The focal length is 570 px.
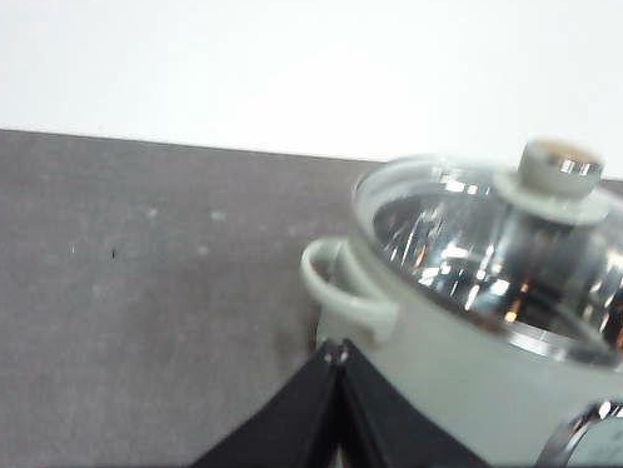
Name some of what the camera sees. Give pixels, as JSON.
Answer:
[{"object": "lid", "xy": [541, 255]}]

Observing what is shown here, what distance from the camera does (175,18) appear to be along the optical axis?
2.308 ft

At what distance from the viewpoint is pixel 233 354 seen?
0.42 meters

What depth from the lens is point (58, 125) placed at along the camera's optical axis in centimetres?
74.2

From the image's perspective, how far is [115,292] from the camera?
0.47m

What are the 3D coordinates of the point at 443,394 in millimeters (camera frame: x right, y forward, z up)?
(67, 283, -81)

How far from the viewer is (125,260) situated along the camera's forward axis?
0.51m

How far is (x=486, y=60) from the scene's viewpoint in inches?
31.07

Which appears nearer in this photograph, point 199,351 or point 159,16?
point 199,351

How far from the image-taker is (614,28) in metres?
0.79

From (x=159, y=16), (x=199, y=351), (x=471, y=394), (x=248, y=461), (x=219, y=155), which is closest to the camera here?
(x=248, y=461)

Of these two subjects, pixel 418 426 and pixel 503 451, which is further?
pixel 503 451

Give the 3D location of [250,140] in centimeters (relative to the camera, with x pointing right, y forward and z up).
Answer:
(-8.4, 79.3, 12.9)

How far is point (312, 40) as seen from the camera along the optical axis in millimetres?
740

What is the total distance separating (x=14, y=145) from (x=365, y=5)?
459 mm

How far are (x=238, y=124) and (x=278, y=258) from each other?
0.30 metres

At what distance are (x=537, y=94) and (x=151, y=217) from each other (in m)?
0.58

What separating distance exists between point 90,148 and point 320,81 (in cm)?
30.5
